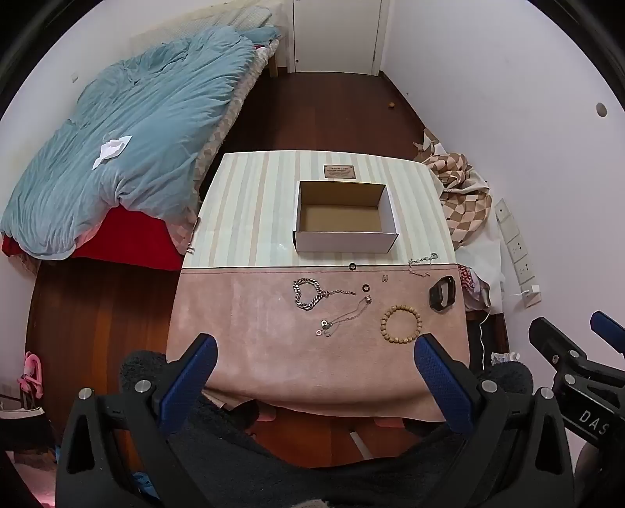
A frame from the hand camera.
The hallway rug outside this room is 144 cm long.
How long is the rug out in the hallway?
144 cm
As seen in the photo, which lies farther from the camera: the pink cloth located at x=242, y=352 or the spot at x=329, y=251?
It would be the spot at x=329, y=251.
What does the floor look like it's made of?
Dark reddish-brown wood
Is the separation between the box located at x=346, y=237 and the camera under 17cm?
no
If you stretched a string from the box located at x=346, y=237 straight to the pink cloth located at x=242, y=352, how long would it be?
Roughly 26.1cm in a straight line.
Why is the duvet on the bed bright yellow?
The duvet isn't yellow; it's a light blue.
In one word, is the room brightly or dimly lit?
Brightly
